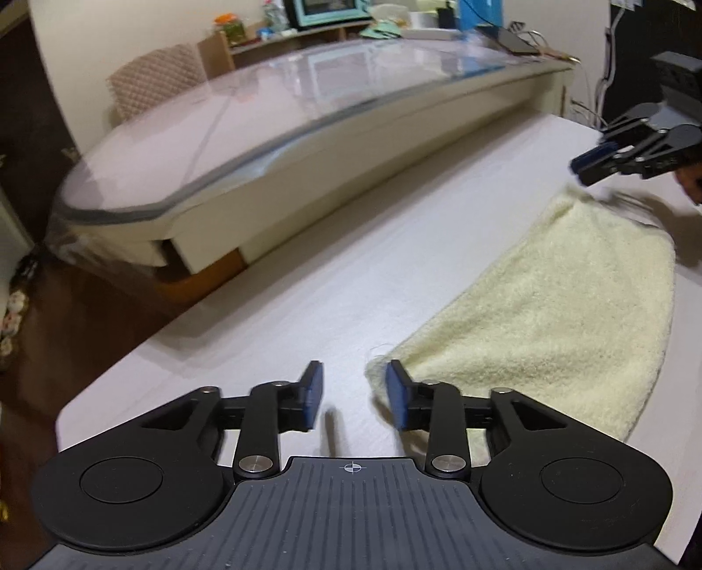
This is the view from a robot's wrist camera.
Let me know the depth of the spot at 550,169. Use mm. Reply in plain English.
Looks like 320 millimetres.
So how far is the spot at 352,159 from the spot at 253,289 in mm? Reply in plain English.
Roughly 146 millimetres in a straight line.
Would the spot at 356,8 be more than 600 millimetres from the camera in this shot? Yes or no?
yes
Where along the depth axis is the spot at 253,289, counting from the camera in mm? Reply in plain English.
Around 257 millimetres.
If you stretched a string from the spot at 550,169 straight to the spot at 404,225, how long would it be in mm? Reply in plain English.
Best guess: 212 millimetres.
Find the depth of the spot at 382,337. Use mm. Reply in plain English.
Approximately 208 millimetres.
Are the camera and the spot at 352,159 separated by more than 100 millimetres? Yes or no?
yes
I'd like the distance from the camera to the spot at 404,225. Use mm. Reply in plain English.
It's 284 millimetres away.
